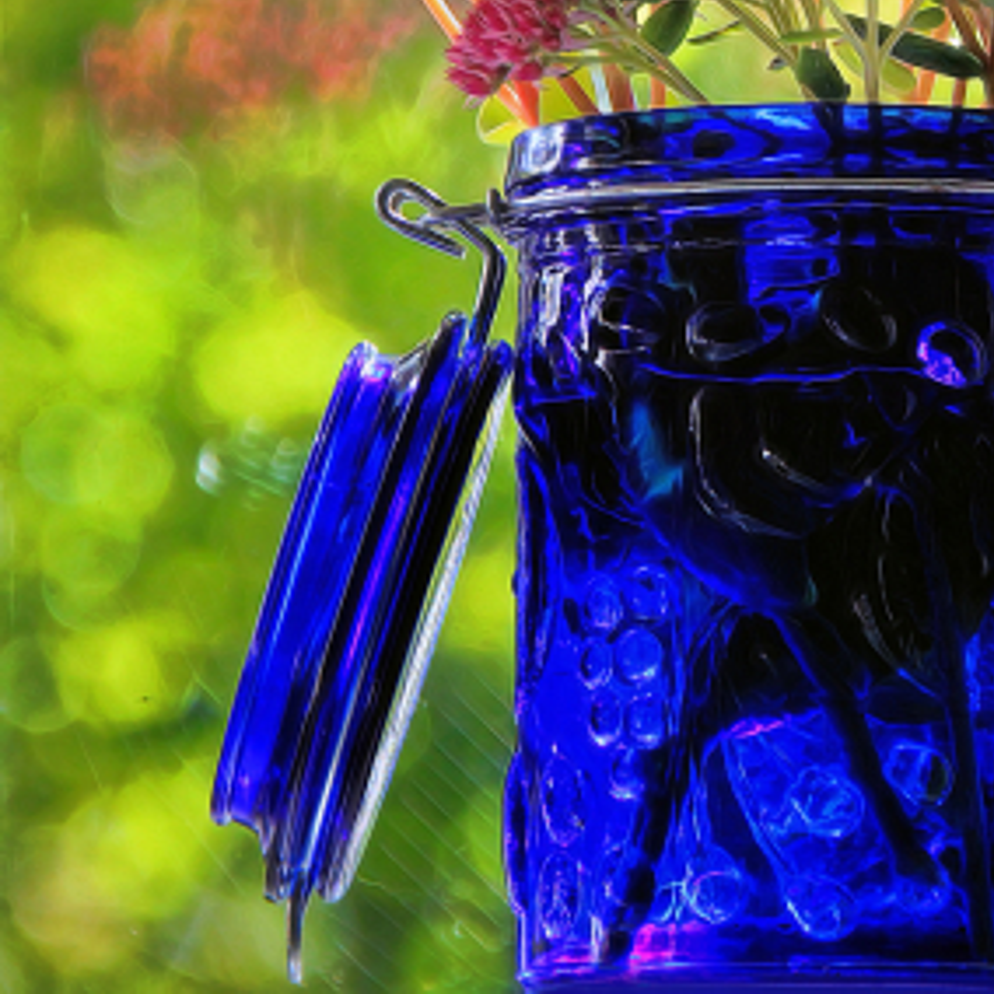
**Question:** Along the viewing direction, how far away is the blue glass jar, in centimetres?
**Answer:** Close to 47.3 cm.

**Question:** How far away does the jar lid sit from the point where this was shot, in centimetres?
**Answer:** About 48.6 cm.

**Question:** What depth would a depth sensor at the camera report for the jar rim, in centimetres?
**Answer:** 47.6 cm, roughly.

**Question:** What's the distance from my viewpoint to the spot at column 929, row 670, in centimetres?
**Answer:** Looks like 47.3 cm.

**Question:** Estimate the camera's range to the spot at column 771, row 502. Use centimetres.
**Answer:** About 47.3 cm.

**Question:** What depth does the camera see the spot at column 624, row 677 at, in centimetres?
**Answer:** I'd say 48.4 cm.

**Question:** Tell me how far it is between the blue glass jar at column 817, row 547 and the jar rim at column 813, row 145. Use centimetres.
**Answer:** Looks like 6.5 cm.

